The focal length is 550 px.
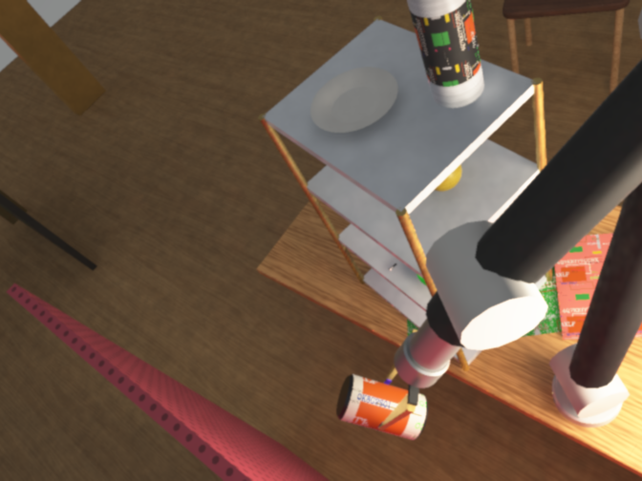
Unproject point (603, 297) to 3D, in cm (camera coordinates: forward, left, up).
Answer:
(70.0, -37.4, -7.5)

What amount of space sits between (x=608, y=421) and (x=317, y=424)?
111.3 centimetres

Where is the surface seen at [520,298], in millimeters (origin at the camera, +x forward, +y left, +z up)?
(509, -190, -55)

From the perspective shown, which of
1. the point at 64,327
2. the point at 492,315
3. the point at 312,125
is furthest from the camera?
the point at 64,327

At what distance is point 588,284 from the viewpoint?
111.7cm

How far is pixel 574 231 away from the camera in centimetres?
48.5

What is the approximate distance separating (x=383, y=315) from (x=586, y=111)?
1.516m

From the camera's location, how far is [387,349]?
6.380ft

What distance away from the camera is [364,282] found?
4.366 feet

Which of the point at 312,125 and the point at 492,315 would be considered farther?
the point at 312,125

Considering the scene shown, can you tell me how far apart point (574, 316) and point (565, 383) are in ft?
0.679

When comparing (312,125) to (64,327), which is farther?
(64,327)

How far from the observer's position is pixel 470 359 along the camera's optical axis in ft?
3.672

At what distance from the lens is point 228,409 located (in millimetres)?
2048

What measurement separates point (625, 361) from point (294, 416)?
1.204m

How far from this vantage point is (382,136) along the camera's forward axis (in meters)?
0.786

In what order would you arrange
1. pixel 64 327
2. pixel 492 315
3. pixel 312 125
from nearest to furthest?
pixel 492 315
pixel 312 125
pixel 64 327

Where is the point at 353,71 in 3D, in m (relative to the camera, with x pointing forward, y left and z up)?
(0.869, -0.052, 0.270)

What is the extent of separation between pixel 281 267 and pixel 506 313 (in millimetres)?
975

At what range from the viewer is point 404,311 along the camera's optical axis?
4.054 ft

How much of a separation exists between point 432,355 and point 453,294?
0.403ft

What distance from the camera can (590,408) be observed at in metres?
0.907
